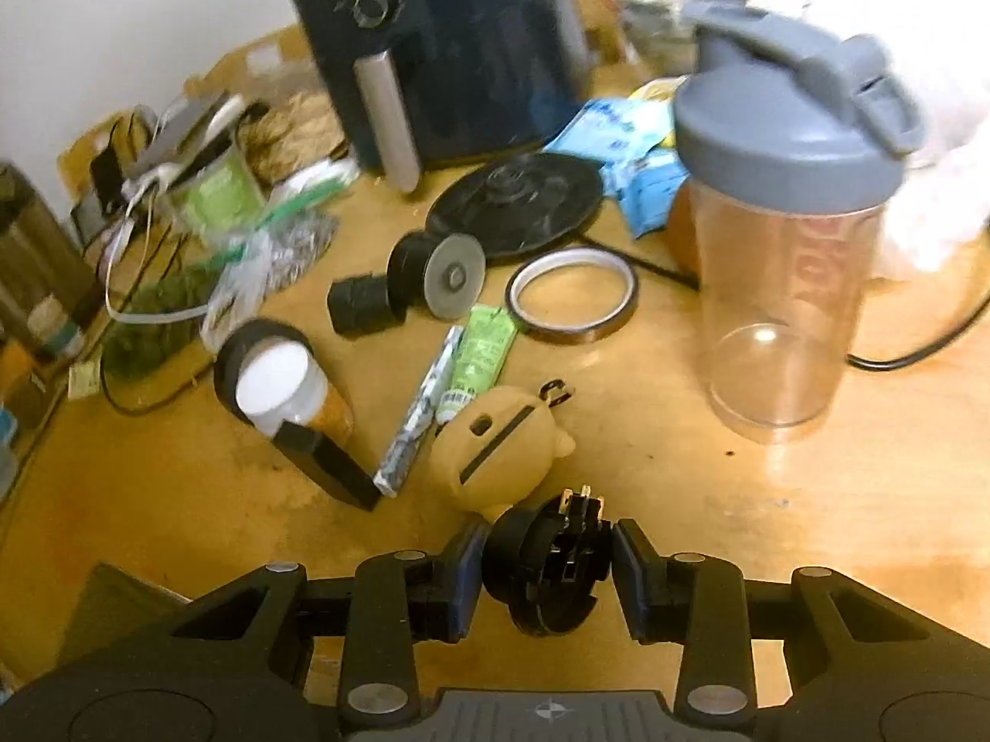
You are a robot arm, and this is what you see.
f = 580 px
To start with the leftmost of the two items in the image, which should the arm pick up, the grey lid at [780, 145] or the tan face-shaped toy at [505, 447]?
the tan face-shaped toy
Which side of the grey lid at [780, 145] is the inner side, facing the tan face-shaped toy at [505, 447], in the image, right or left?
left
